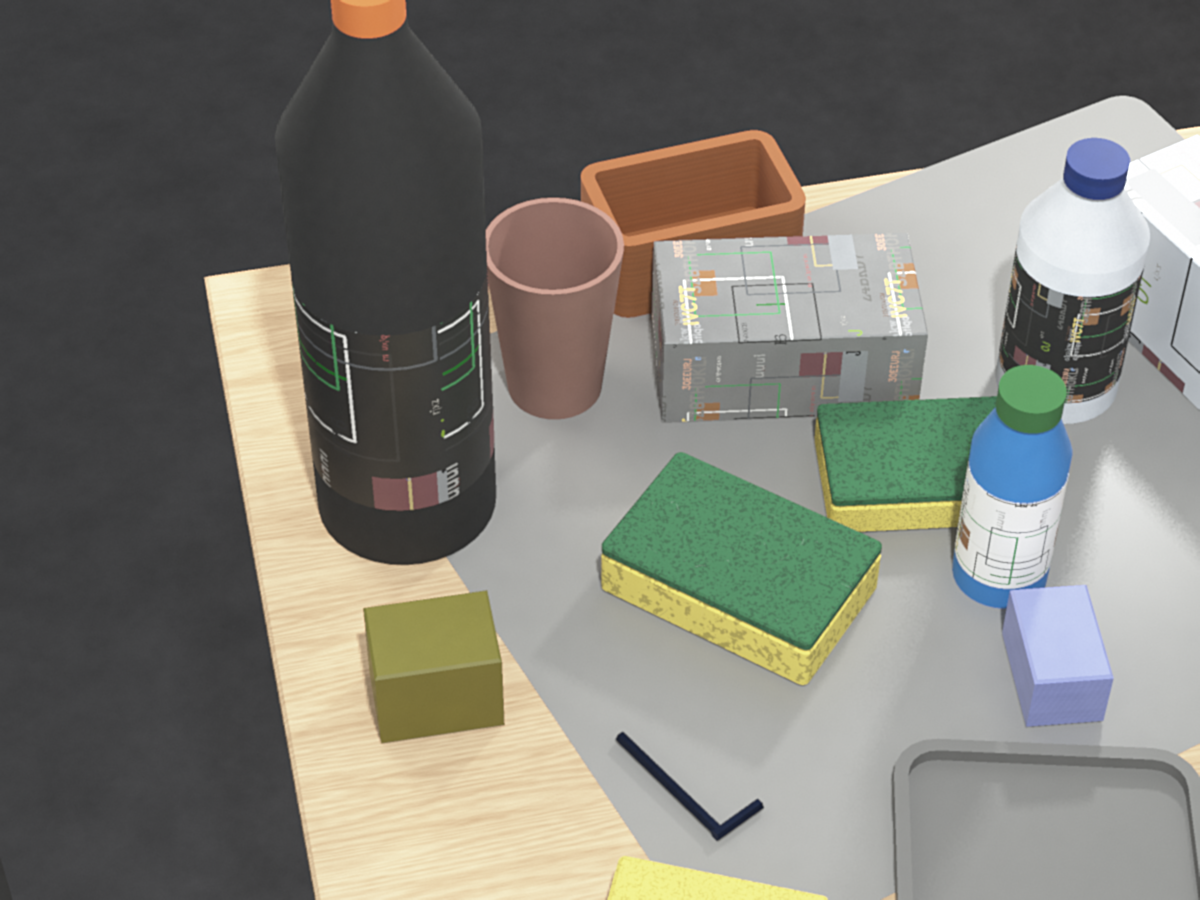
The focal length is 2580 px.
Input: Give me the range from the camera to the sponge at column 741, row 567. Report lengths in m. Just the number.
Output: 1.195
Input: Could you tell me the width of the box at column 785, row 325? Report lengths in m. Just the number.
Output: 0.091
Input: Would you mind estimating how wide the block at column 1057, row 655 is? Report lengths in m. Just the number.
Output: 0.043
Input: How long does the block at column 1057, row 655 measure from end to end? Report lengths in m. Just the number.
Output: 0.063
